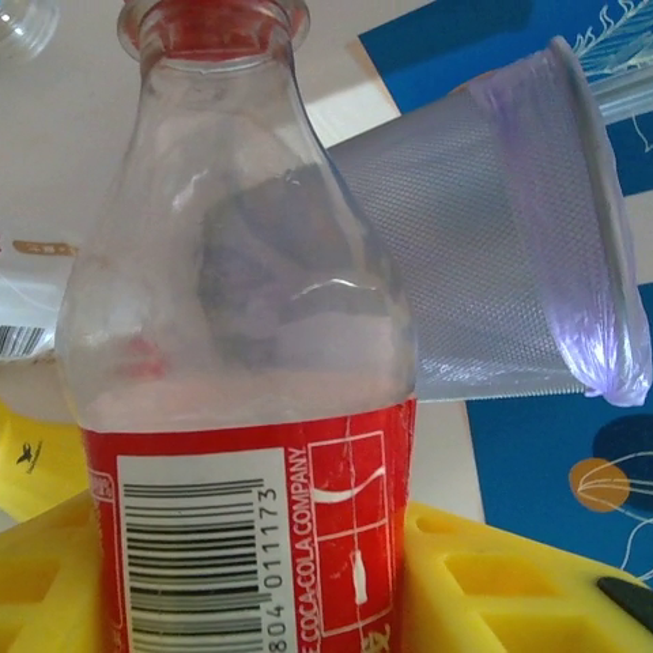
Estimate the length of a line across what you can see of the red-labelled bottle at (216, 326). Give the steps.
Actual size ≈ 5.1 cm
Edge pixels: (60, 326), (411, 326)
Size in the image = 411 - 60 = 351 px
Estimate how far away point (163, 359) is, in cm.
6.7
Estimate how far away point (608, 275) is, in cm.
27.8
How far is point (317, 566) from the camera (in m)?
0.06
